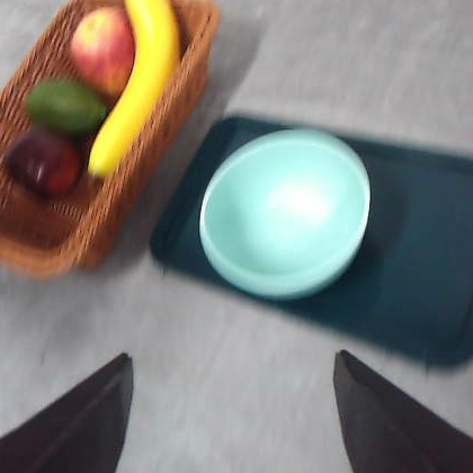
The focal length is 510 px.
**Question:** If pixels are streamed from the bottom row upward, does the plum arrive after the red-and-yellow apple? Format: JSON
**Answer:** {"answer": "no"}

**Question:** If a robot that mixes up left and right were told to grab the one on the right in this view, which of the banana or the plum would it grab? Format: JSON
**Answer:** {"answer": "the plum"}

**Question:** Scanning this photo from top to bottom, which of the plum or the banana do you reach last? Format: JSON
**Answer:** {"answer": "the plum"}

**Question:** If you stuck a marker halfway between the banana and the plum, which side of the marker would the banana be on, left or right? Format: JSON
**Answer:** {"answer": "right"}

**Question:** Hit the red-and-yellow apple from its right side, as seen in the image: would it move toward the picture's middle? Format: JSON
**Answer:** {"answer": "no"}

**Question:** Which border of the image, right or left, is nearer to the red-and-yellow apple? Format: JSON
**Answer:** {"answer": "left"}

